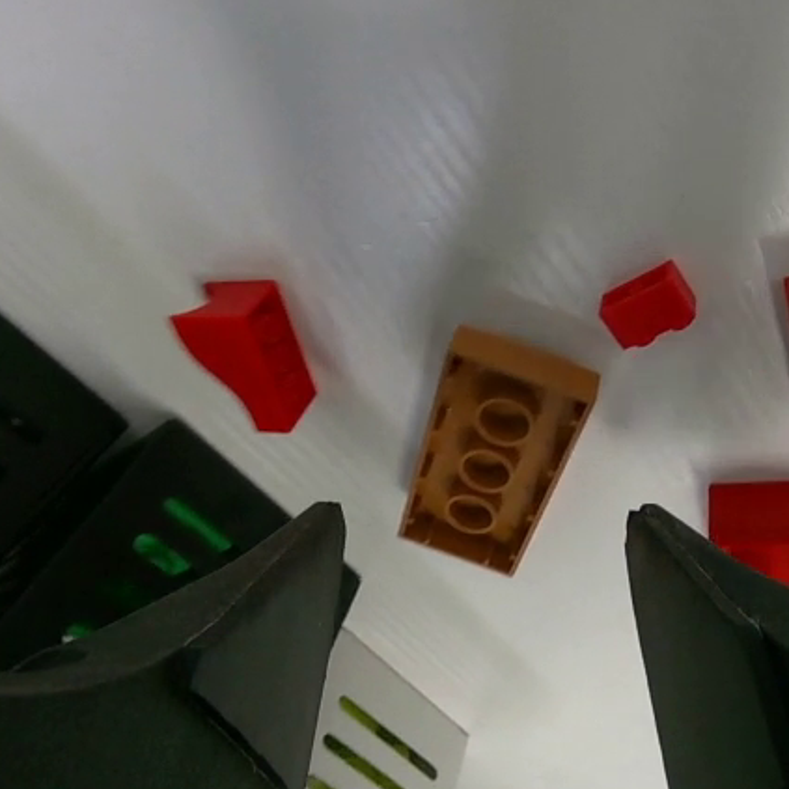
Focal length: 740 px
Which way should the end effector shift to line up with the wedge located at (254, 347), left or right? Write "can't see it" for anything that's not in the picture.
left

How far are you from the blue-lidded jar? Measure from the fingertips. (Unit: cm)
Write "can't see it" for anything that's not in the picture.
can't see it

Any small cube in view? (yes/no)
yes

